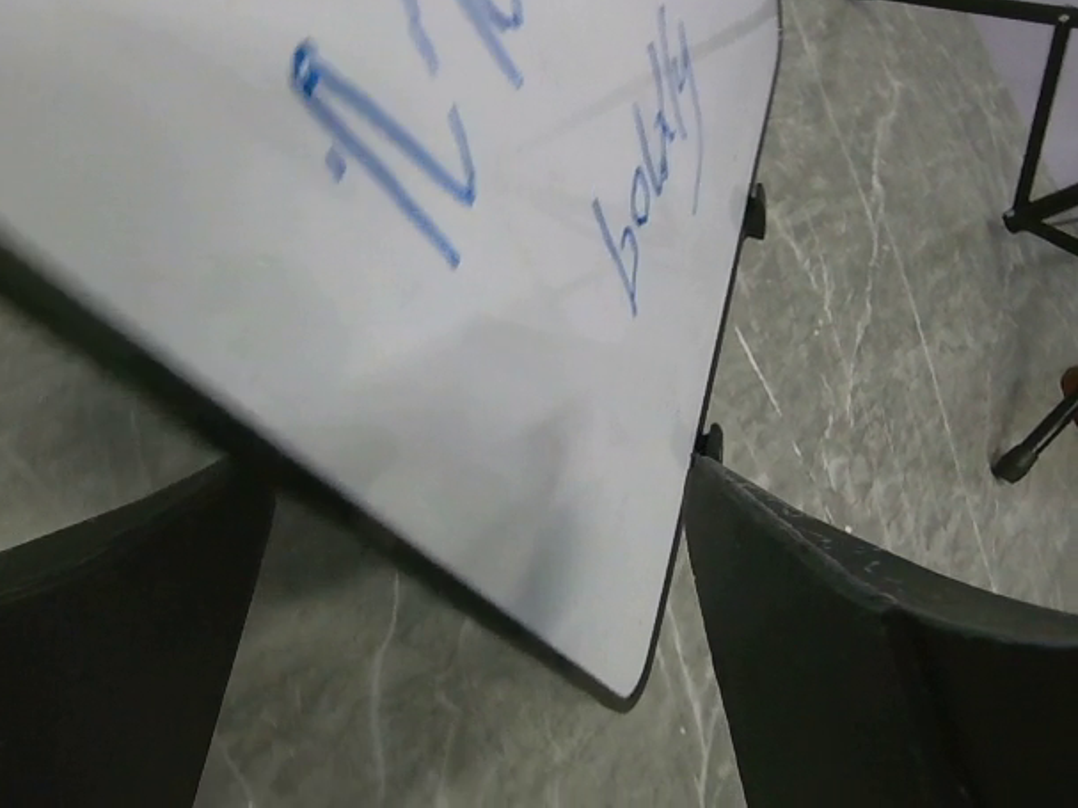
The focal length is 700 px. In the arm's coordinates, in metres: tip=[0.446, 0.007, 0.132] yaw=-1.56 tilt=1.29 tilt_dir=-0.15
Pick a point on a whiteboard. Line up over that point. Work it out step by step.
Whiteboard: at (412, 205)
Spot straight below the gripper: (469, 473)
Gap right in the image ≈ -0.027 m
Gap up in the image ≈ 0.043 m
Image right, in the arm's axes = (cos(yaw), sin(yaw)) = (cos(-1.56), sin(-1.56)) = (0.011, -1.000)
Image up, in the arm's axes = (-sin(yaw), cos(yaw)) = (1.000, 0.011)
Move = gap right × image right + gap up × image up = -0.027 × (0.011, -1.000) + 0.043 × (1.000, 0.011) = (0.043, 0.027) m
Target = tip + move = (0.446, 0.007) + (0.043, 0.027) = (0.489, 0.034) m
Length of the move = √(0.043² + 0.027²) = 0.051 m
Lined up before moving (within 0.02 m)? 0.051 ≥ 0.02, so no
